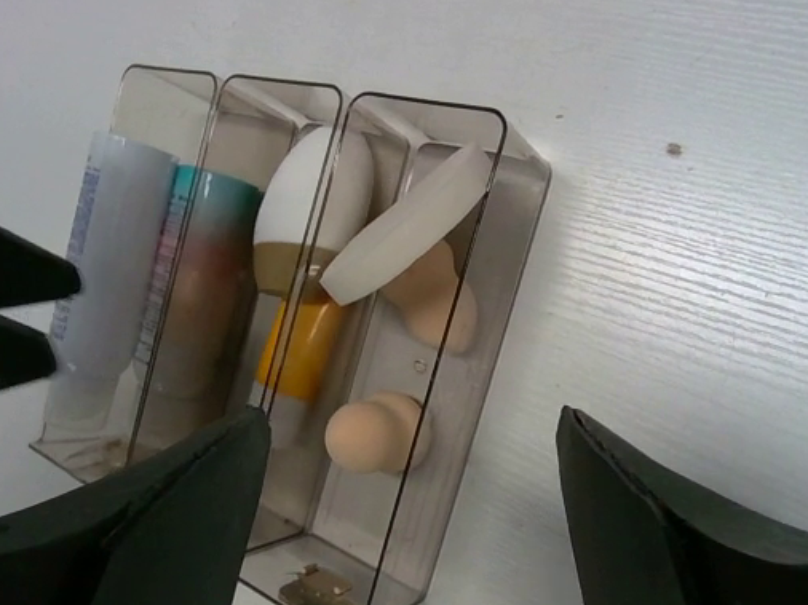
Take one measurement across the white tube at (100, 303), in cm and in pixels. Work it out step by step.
Physical span ≈ 16.0 cm
Endpoints: (73, 428), (136, 142)
Apparent span = sqrt((136 - 73)^2 + (428 - 142)^2) = 293 px
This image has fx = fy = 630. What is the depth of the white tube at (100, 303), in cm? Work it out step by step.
Depth = focal length * physical span / apparent span = 630 * 16.0 / 293 = 34.4 cm
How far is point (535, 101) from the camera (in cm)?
29.7
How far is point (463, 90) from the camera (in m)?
0.31
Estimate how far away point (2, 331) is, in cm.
18.6
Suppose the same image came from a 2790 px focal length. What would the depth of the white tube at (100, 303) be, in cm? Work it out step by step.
Depth = focal length * physical span / apparent span = 2790 * 16.0 / 293 = 152.4 cm
